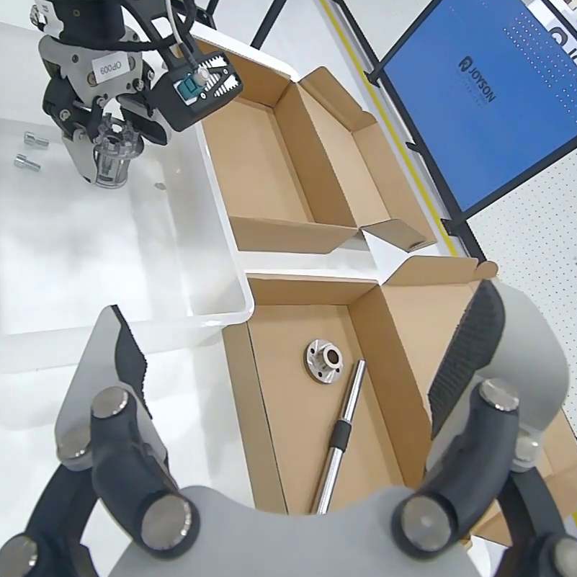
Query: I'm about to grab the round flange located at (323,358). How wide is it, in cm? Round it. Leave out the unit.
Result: 5
